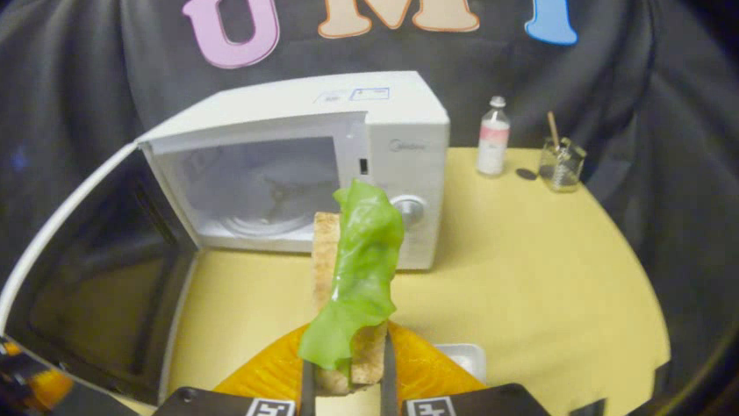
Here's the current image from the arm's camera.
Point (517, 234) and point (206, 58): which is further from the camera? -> point (206, 58)
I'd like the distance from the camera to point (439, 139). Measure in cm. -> 25.8
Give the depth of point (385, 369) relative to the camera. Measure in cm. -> 9.3
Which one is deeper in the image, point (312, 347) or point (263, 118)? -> point (263, 118)
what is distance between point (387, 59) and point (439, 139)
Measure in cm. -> 42.6
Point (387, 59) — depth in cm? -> 55.3
